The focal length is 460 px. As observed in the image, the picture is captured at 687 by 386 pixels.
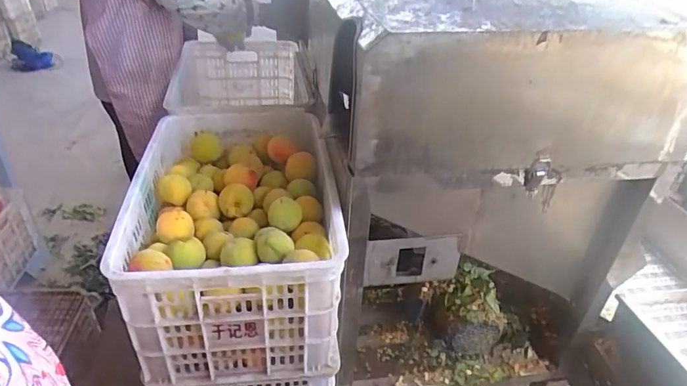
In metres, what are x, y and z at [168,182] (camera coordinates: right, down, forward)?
(-0.350, -0.020, 0.902)

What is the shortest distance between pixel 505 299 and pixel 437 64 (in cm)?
96.0

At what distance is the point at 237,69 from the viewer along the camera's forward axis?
1519 millimetres

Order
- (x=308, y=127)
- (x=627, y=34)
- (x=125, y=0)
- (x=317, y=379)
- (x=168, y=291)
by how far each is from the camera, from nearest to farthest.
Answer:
1. (x=168, y=291)
2. (x=627, y=34)
3. (x=317, y=379)
4. (x=308, y=127)
5. (x=125, y=0)

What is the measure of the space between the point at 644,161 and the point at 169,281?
0.824 meters

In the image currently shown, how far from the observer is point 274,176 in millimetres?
997

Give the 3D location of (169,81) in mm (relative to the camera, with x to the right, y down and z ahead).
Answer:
(-439, -282, 1135)

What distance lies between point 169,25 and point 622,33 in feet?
3.097

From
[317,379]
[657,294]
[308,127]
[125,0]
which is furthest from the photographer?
[657,294]

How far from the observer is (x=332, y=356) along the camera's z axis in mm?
803

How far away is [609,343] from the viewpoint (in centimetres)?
113.5

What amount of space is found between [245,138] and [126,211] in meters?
0.353

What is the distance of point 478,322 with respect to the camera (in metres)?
1.091

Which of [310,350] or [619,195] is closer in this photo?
[310,350]

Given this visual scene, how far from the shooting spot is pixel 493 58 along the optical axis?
683mm

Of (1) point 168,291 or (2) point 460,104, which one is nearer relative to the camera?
(1) point 168,291

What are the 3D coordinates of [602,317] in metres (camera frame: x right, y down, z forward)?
(0.634, 0.306, 1.150)

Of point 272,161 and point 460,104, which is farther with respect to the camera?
point 272,161

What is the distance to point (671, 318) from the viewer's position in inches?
51.02

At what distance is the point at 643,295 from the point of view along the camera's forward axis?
4.283 ft

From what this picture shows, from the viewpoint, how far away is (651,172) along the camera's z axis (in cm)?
86.0

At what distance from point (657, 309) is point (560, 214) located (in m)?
0.644

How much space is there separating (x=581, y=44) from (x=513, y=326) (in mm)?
783
